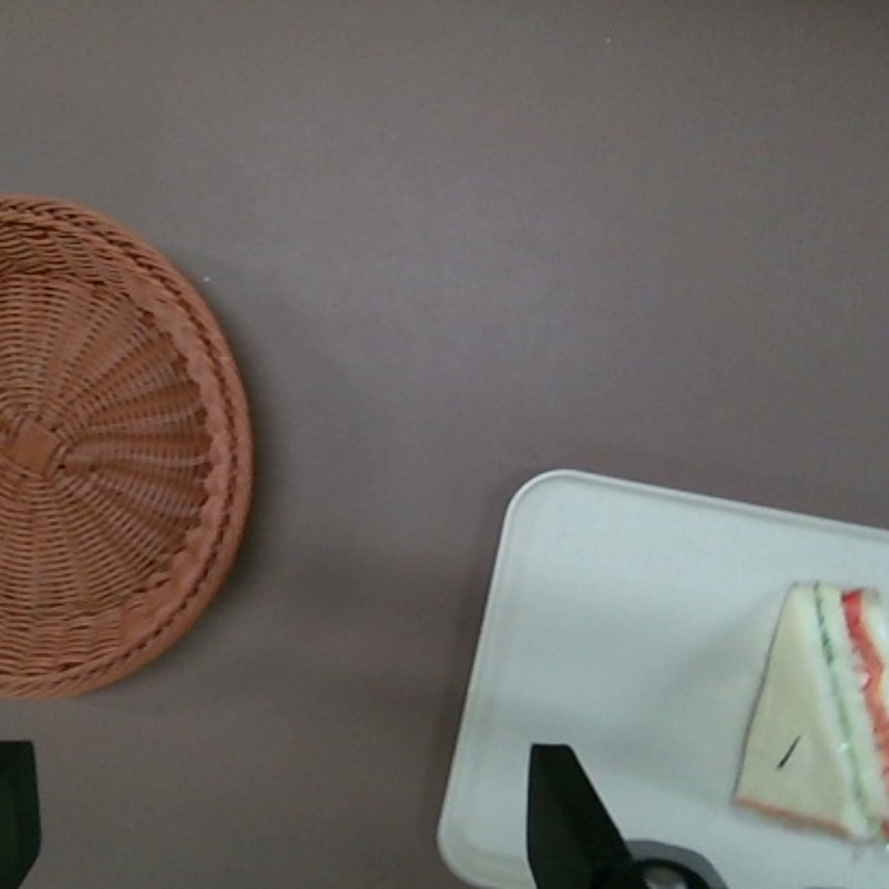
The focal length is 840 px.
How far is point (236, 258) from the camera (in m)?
0.516
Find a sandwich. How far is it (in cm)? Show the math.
Pixel: (831, 712)
Endpoints: (822, 832), (875, 593)
Apparent span = √((875 − 822)² + (832 − 593)²) = 245 px
Real span ≈ 14.9 cm
Depth = focal length × real span ÷ apparent span = 840 × 14.9 ÷ 245 = 51.1 cm
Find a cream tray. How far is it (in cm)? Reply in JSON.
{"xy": [628, 606], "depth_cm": 50.6}
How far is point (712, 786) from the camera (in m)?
0.509
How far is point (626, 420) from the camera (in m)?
0.499
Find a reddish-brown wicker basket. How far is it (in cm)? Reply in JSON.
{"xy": [9, 442], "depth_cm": 52.9}
